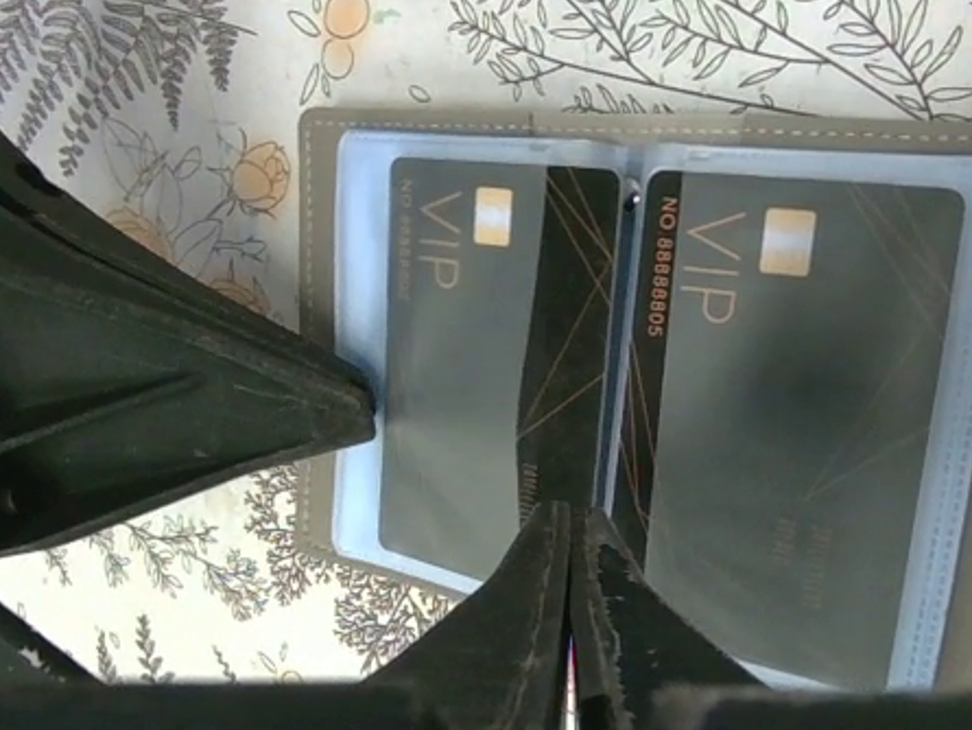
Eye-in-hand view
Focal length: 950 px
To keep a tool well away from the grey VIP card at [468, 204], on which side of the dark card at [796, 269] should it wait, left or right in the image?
Right
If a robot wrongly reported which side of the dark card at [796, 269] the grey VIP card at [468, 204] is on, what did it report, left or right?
Right
